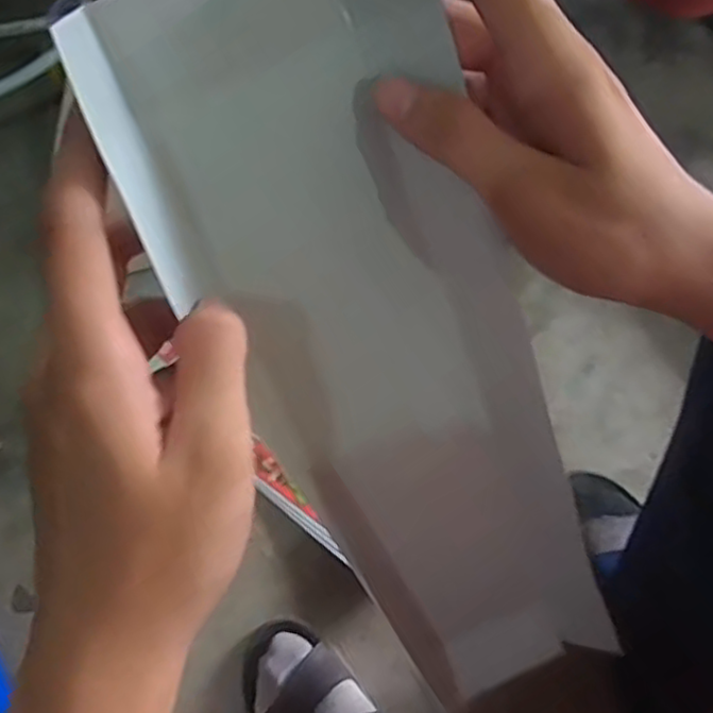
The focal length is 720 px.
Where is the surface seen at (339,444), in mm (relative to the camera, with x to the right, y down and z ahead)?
(-7, 38, 315)

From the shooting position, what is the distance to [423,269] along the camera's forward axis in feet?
0.958

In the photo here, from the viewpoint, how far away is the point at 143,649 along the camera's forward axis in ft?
0.691

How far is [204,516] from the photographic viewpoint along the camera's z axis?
20.8 cm

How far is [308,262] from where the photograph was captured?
0.896 feet

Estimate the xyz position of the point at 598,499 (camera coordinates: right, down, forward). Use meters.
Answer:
(0.244, 0.144, 0.724)

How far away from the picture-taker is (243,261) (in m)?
0.263

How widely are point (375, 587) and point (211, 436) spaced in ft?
0.605

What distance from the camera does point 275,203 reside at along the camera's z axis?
261 mm

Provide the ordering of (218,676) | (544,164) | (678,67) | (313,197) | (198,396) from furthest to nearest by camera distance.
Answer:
(678,67), (218,676), (313,197), (544,164), (198,396)

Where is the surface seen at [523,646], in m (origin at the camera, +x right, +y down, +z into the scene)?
(0.091, 0.157, 0.393)

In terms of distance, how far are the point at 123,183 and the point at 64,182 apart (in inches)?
0.62

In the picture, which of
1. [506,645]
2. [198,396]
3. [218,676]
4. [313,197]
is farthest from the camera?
[218,676]

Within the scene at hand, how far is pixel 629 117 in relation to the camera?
0.237 metres

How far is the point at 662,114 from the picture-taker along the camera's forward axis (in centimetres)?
92.5

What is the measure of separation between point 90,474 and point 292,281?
0.347ft

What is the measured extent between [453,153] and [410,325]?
8.4 centimetres

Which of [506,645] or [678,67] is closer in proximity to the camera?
[506,645]

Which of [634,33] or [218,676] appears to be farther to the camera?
[634,33]

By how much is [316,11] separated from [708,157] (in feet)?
2.730

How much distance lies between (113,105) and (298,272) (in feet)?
0.290

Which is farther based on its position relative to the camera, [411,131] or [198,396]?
[411,131]

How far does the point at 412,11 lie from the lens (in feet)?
0.784
